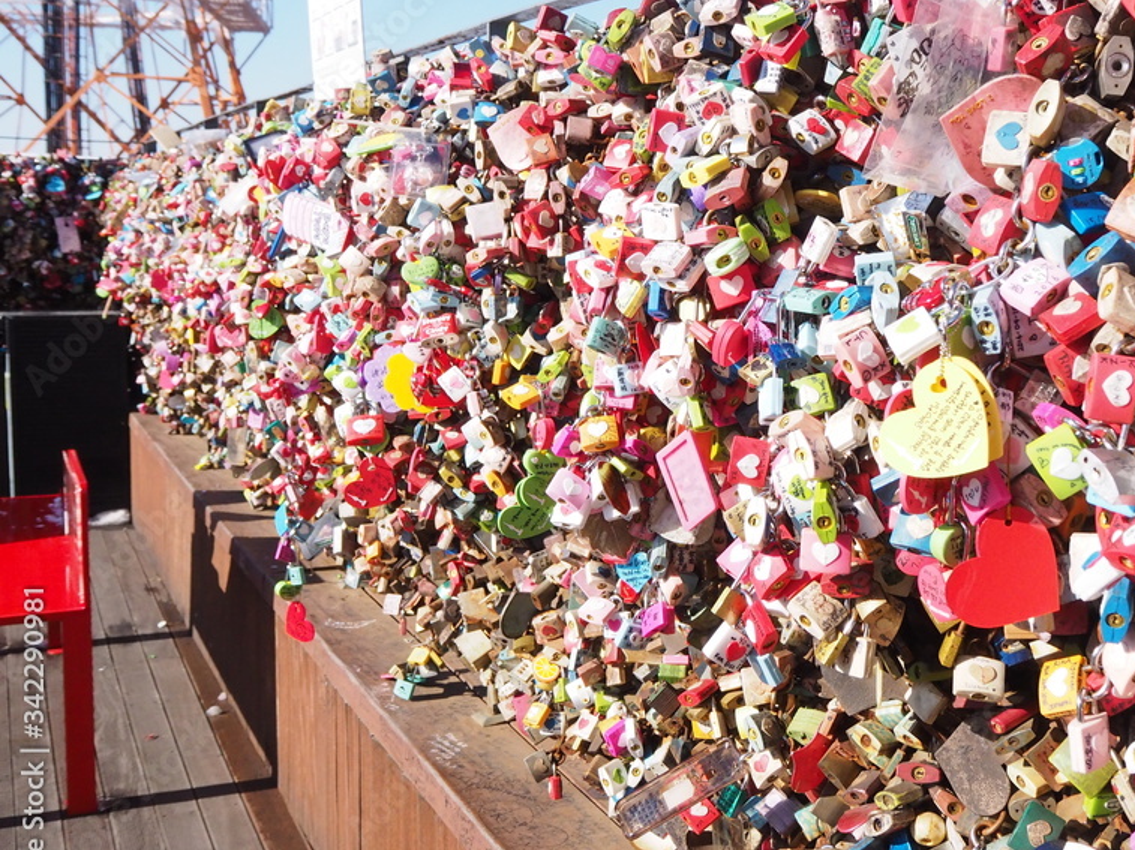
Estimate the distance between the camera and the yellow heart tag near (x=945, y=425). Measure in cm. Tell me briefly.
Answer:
The depth is 94.4 centimeters.
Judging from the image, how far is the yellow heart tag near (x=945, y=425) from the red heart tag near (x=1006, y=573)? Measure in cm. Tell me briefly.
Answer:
It's about 10.0 centimeters.
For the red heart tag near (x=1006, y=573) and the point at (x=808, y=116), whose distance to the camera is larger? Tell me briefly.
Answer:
The more distant is the point at (x=808, y=116).
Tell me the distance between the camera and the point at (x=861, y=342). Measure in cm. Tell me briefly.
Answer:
I'd say 102.2 centimeters.
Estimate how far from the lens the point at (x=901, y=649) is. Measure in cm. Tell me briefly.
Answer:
The depth is 114.5 centimeters.
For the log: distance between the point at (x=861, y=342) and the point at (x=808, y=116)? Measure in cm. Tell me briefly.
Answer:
I'd say 21.9 centimeters.
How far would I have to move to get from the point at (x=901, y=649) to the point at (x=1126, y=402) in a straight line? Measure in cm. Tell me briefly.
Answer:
Straight line: 35.7 centimeters.
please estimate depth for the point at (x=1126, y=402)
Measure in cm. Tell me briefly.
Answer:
Somewhere near 85.4 centimeters.
